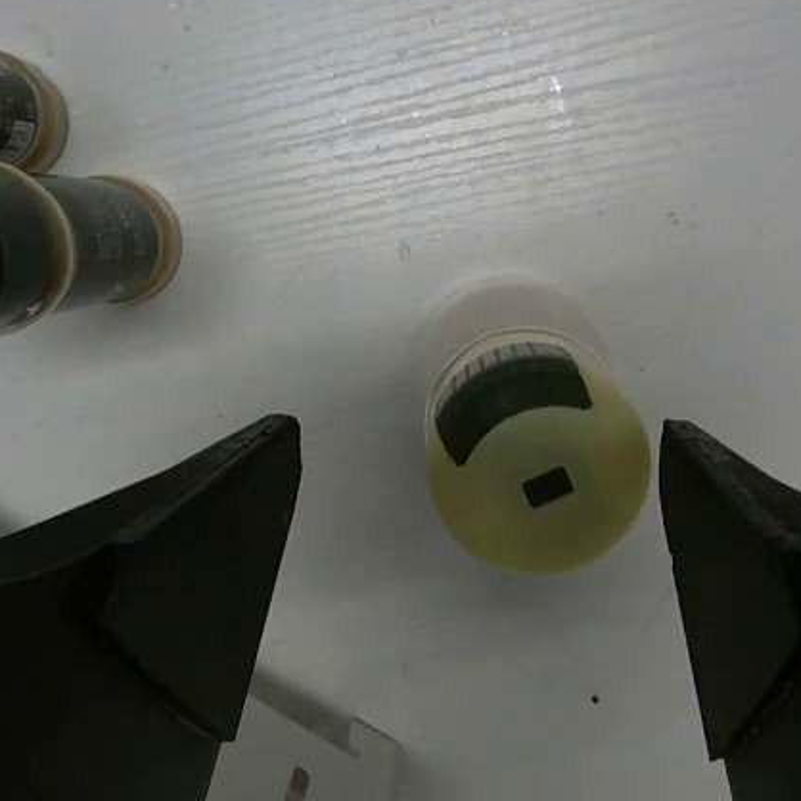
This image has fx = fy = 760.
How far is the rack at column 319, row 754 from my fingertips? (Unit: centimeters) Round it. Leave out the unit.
16
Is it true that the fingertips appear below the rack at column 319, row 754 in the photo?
no
